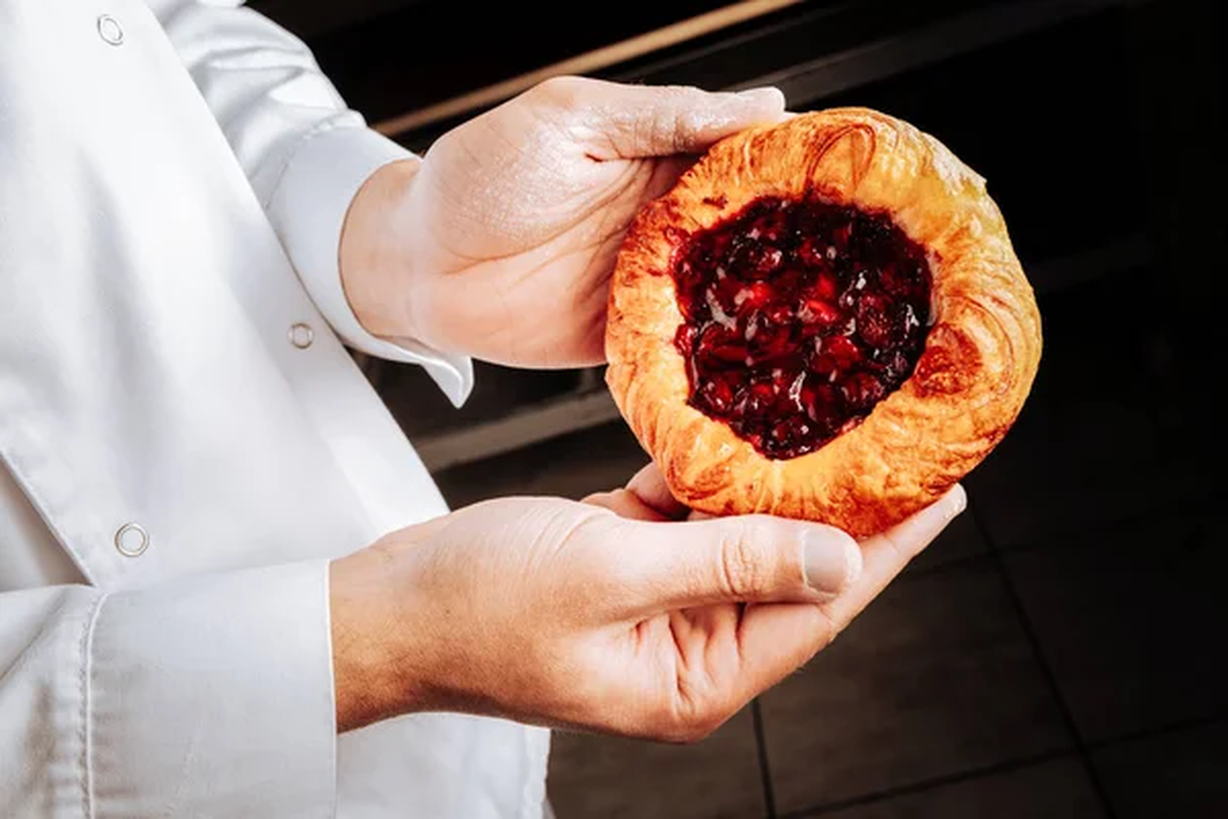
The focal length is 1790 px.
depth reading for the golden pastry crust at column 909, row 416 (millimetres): 489
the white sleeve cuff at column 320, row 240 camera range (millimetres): 586
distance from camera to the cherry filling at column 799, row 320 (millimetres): 512
